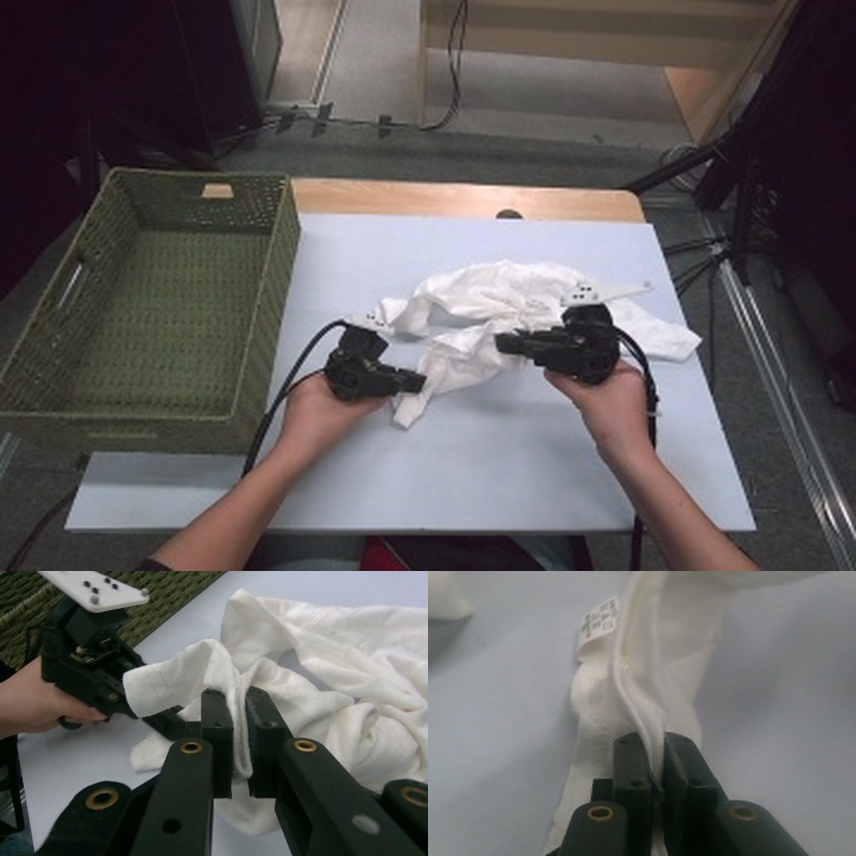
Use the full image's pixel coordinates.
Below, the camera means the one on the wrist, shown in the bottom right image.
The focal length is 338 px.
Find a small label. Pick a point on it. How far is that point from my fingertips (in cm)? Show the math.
Where the fingertips would meet: pixel (645, 762), depth ≈ 11.2 cm
Small label: pixel (597, 619), depth ≈ 13.3 cm
Forward = object depth - fingertip depth = 13.3 - 11.2 = 2.1 cm
Right of the fingertips ≈ -1.7 cm
Down from the fingertips ≈ -5.6 cm
Distance = √(forward² + right² + down²) = √(2.1² + (-1.7)² + (-5.6)²) = 6.2 cm
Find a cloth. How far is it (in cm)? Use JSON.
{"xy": [652, 687], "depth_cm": 11.3}
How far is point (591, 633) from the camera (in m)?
0.129
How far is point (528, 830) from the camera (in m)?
0.102
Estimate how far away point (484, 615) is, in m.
0.124
